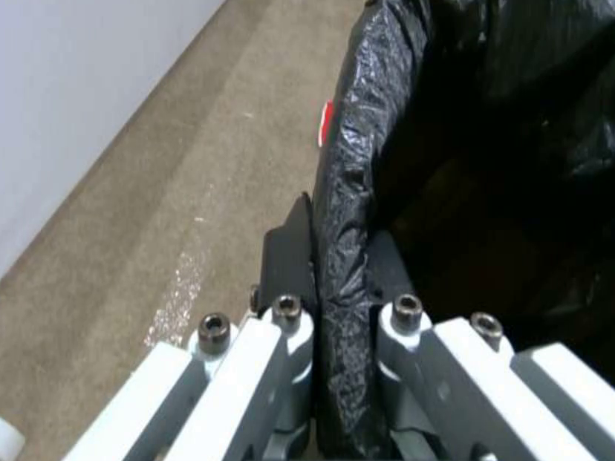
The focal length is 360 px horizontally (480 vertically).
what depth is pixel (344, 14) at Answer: Pixel (344, 14) lies at roughly 52.4 inches from the camera.
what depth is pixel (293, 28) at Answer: Pixel (293, 28) lies at roughly 46.7 inches from the camera.
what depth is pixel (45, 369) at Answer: Pixel (45, 369) lies at roughly 17.4 inches from the camera.
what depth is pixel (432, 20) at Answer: Pixel (432, 20) lies at roughly 5.1 inches from the camera.
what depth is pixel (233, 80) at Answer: Pixel (233, 80) lies at roughly 37.0 inches from the camera.
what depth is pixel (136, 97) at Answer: Pixel (136, 97) lies at roughly 29.3 inches from the camera.
